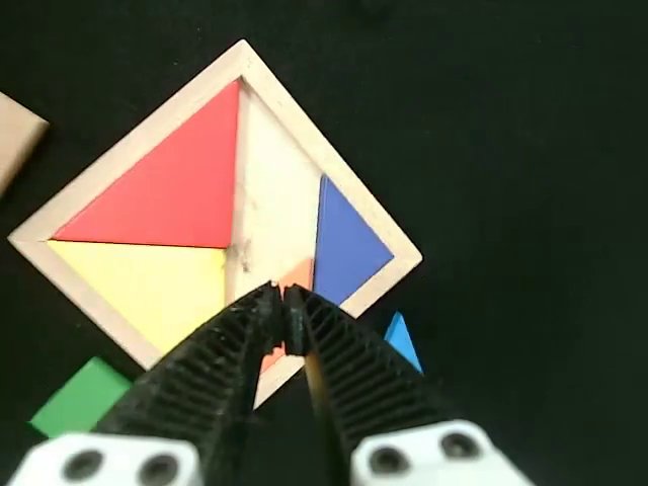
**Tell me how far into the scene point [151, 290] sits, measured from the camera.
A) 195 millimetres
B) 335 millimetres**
A

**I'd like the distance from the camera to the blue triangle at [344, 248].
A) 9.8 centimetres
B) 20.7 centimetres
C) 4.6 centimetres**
B

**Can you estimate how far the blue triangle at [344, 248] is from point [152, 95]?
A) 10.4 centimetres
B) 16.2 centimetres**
A

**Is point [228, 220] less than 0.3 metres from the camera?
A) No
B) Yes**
B

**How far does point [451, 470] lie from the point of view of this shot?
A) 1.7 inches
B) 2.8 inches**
B

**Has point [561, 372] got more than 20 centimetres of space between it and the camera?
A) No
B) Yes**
B

